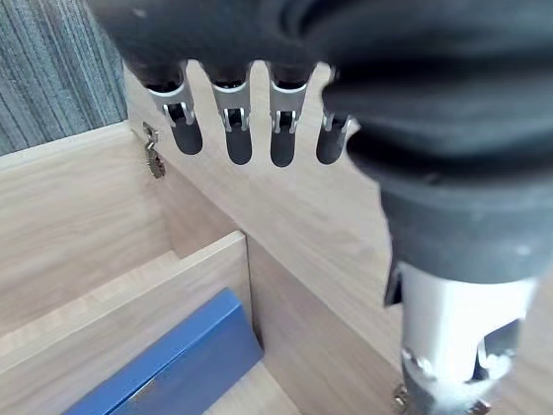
Range to the spot at (72, 147)?
54.7 cm.
Range to the spot at (379, 339)?
27.7 cm.
Range to the spot at (285, 196)?
31.5 cm.
Range to the spot at (291, 359)?
43.7 cm.
Range to the spot at (259, 204)?
35.4 cm.
Range to the spot at (355, 265)?
27.2 cm.
the camera and the spot at (362, 373) more than 15 cm apart?
Yes.
